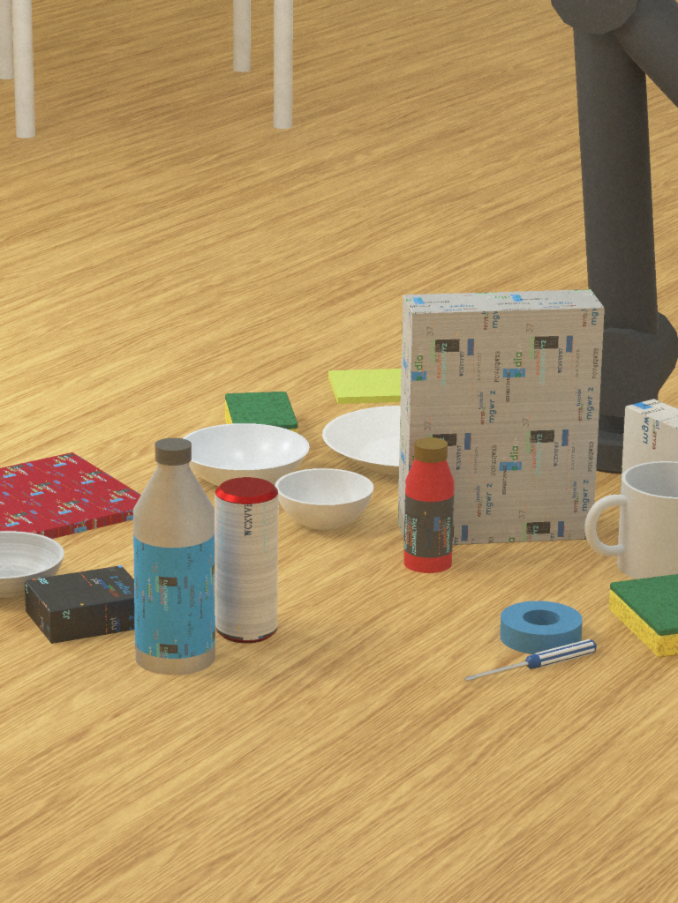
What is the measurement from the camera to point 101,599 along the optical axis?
226.7cm

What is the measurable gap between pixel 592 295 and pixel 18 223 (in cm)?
121.3

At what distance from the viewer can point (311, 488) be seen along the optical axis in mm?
2540

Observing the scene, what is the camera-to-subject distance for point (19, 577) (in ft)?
7.564

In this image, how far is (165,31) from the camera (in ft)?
14.973

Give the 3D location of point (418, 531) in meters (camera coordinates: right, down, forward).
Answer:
(0.071, 0.072, 2.392)

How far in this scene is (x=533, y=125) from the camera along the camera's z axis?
3971mm

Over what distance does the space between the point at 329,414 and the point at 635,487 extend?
1.504 ft

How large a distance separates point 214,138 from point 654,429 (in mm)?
1508

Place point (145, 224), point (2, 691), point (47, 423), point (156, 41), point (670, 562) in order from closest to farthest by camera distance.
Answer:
point (2, 691), point (670, 562), point (47, 423), point (145, 224), point (156, 41)

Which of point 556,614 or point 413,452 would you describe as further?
point 413,452

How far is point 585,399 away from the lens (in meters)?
2.430

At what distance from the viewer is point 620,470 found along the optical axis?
263.4cm

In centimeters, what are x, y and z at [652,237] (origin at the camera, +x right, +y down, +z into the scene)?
(30.6, -20.9, 259.9)

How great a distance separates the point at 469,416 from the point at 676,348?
0.340m

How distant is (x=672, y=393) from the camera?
2864 mm

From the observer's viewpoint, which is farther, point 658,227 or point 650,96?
point 650,96
